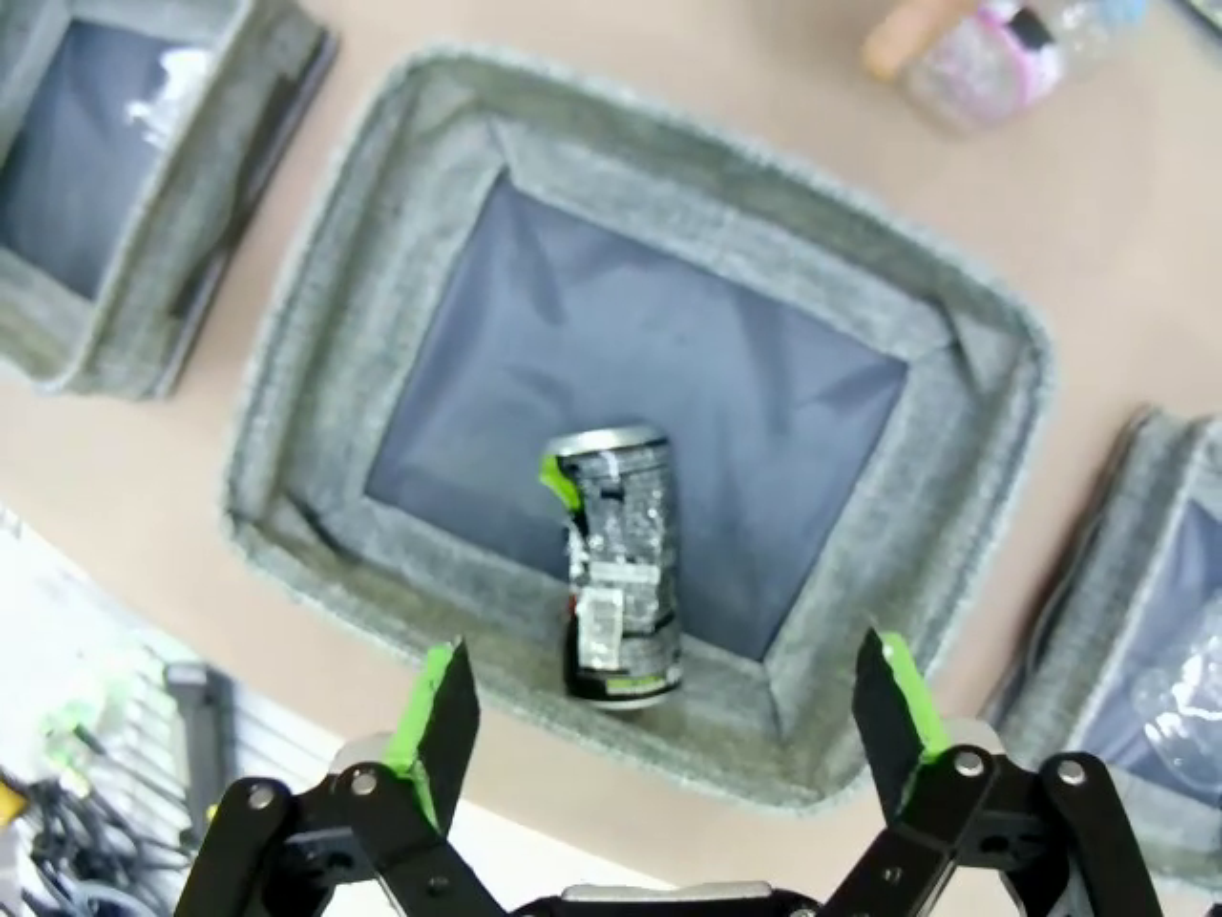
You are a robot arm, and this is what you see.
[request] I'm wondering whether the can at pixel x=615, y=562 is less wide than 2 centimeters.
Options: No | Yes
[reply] No
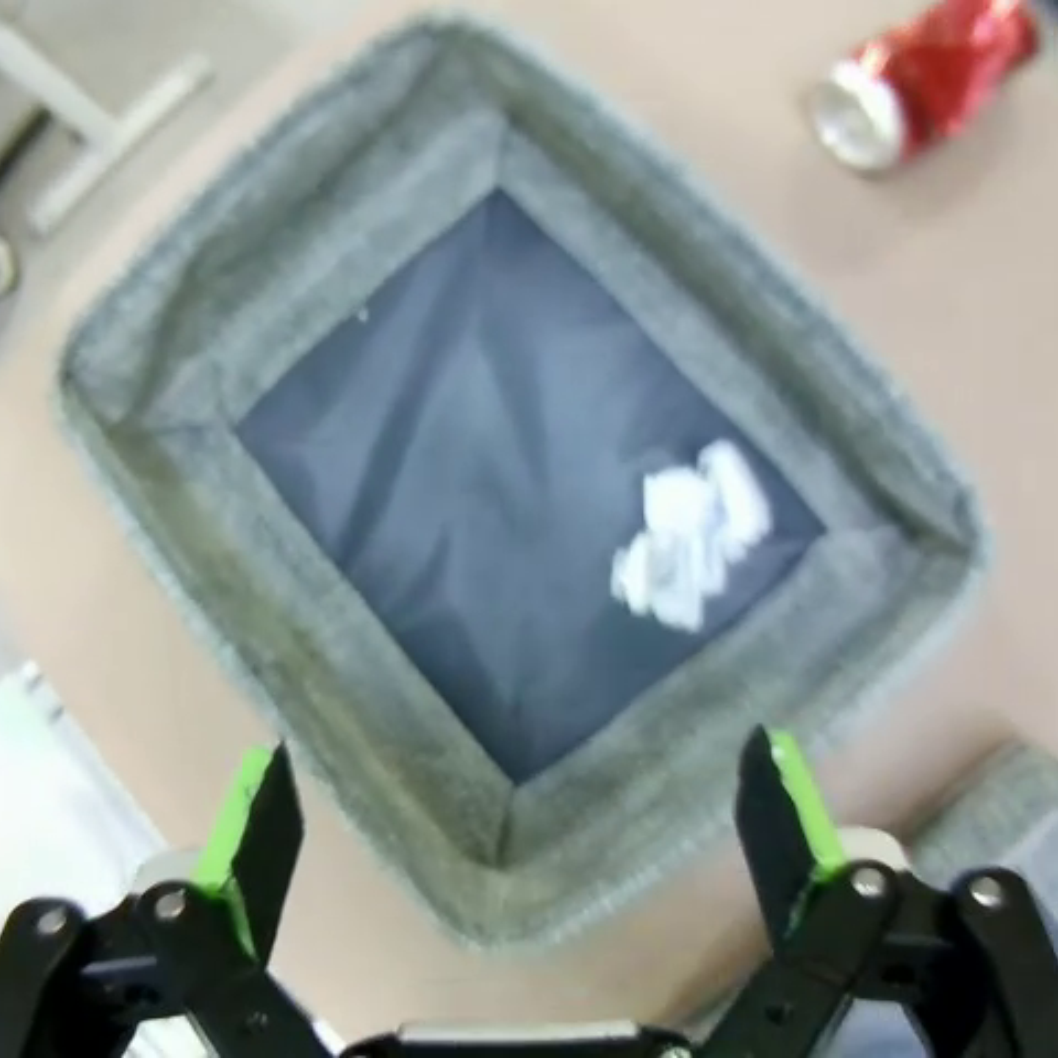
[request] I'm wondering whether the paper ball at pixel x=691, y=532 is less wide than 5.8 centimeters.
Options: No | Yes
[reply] Yes
